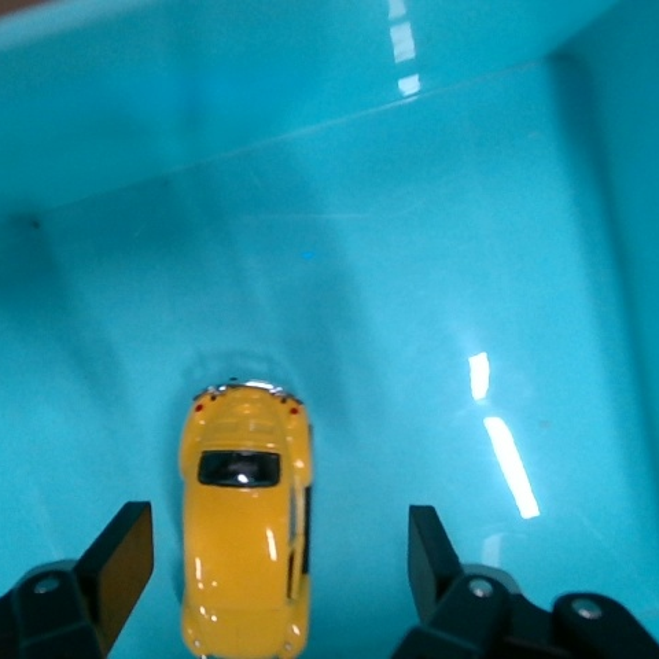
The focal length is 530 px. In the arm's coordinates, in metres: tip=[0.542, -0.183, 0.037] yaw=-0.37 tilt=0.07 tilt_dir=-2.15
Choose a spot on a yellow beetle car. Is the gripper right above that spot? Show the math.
Yellow beetle car: at (246, 536)
Going straight down, the gripper lands at: (287, 496)
Offset right in the image ≈ -0.014 m
Offset up in the image ≈ -0.013 m
Image right, in the arm's axes = (cos(yaw), sin(yaw)) = (cos(-0.37), sin(-0.37)) = (0.932, -0.362)
Image up, in the arm's axes = (-sin(yaw), cos(yaw)) = (0.362, 0.932)
Move = offset right × image right + offset up × image up = -0.014 × (0.932, -0.362) + (-0.013) × (0.362, 0.932) = (-0.018, -0.007) m
Goal = tip + move = (0.542, -0.183) + (-0.018, -0.007) = (0.524, -0.190) m
Distance to move = √((-0.018)² + (-0.007)²) = 0.019 m
Lined up (within 0.02 m)? 0.019 < 0.02, so yes
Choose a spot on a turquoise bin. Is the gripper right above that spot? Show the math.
Turquoise bin: at (536, 275)
Going straight down, the gripper lands at: (287, 496)
Offset right in the image ≈ 0.091 m
Offset up in the image ≈ 0.073 m
Image right, in the arm's axes = (cos(yaw), sin(yaw)) = (cos(-0.37), sin(-0.37)) = (0.932, -0.362)
Image up, in the arm's axes = (-sin(yaw), cos(yaw)) = (0.362, 0.932)
Move = offset right × image right + offset up × image up = 0.091 × (0.932, -0.362) + 0.073 × (0.362, 0.932) = (0.111, 0.035) m
Goal = tip + move = (0.542, -0.183) + (0.111, 0.035) = (0.653, -0.148) m
Distance to move = √(0.111² + 0.035²) = 0.116 m
Lined up (within 0.02 m)? 0.116 ≥ 0.02, so no
